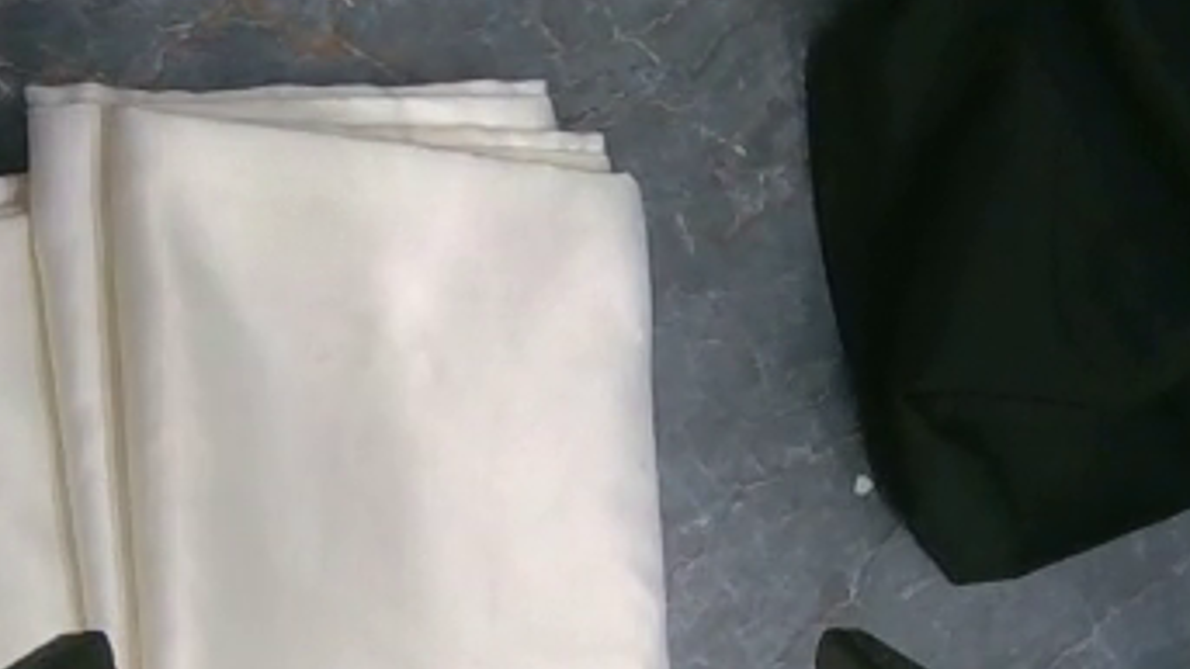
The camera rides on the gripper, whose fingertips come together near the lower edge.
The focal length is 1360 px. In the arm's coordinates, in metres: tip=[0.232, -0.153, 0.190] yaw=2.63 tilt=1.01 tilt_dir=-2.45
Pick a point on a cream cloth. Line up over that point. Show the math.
Cream cloth: pixel (355, 584)
Where the gripper would land: (88, 589)
Offset right in the image ~ 0.062 m
Offset up in the image ~ -0.001 m
Image right, in the arm's axes = (cos(yaw), sin(yaw)) = (cos(2.63), sin(2.63)) = (-0.872, 0.490)
Image up, in the arm's axes = (-sin(yaw), cos(yaw)) = (-0.490, -0.872)
Move = offset right * image right + offset up * image up = 0.062 * (-0.872, 0.490) + (-0.001) * (-0.490, -0.872) = (-0.054, 0.031) m
Goal = tip + move = (0.232, -0.153) + (-0.054, 0.031) = (0.178, -0.122) m
Length of the move = sqrt((-0.054)**2 + 0.031**2) = 0.062 m
Lined up before moving (within 0.02 m)? 0.062 >= 0.02, so no
